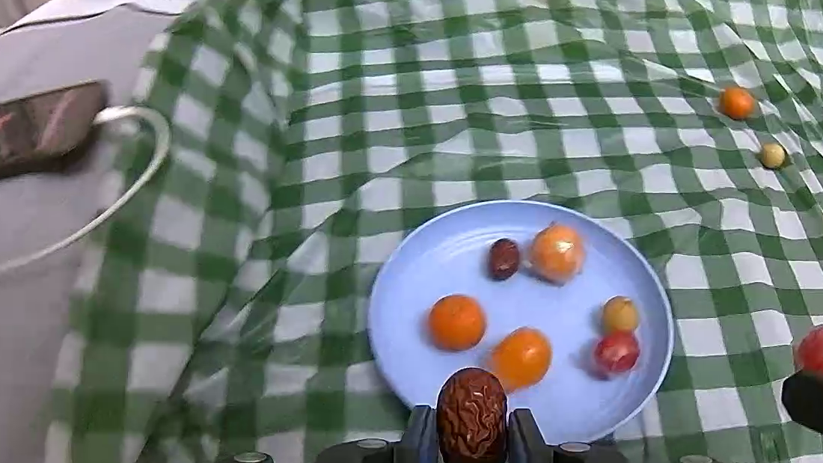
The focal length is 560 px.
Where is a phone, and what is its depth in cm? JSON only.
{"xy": [6, 138], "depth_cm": 24.5}
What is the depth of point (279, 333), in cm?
36.5
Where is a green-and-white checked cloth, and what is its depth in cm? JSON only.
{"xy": [492, 11], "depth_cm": 58.0}
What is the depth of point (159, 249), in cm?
29.8
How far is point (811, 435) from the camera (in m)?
0.319
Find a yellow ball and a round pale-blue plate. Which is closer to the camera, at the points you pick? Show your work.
Yellow ball: pixel (772, 155), depth ≈ 48.3 cm
Round pale-blue plate: pixel (417, 265), depth ≈ 39.2 cm
Depths: 39.2 < 48.3
Closer: round pale-blue plate
